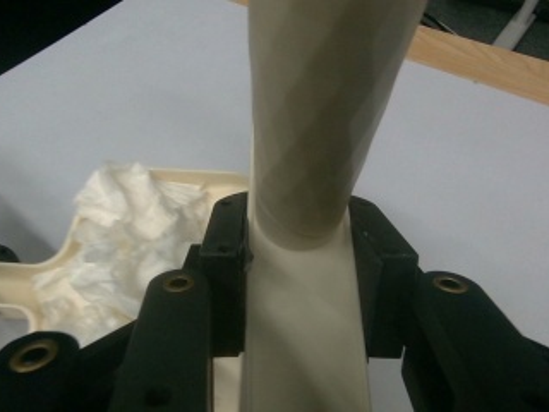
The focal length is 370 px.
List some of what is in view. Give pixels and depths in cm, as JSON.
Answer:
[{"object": "brush handle", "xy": [321, 129], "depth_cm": 6.0}]

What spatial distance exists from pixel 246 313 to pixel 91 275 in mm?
142

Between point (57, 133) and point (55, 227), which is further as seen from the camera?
point (57, 133)

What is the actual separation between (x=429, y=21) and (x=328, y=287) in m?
1.74

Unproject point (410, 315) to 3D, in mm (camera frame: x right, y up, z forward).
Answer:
(27, -22, 76)

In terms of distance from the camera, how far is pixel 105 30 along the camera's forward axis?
16.23 inches

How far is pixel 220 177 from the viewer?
0.24 metres

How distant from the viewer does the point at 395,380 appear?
0.20m

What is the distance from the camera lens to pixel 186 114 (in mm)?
327

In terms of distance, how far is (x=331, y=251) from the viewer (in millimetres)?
89

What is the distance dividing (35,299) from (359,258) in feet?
0.62

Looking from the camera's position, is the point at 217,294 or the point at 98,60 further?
the point at 98,60

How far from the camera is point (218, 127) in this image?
316 millimetres

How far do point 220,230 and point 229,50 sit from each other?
33.7cm

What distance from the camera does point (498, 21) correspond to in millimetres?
1508

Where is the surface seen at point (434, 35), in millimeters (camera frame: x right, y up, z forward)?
(176, 188, 417)

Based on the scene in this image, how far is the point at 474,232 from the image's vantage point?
0.834ft

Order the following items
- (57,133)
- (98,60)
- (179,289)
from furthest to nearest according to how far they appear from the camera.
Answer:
1. (98,60)
2. (57,133)
3. (179,289)
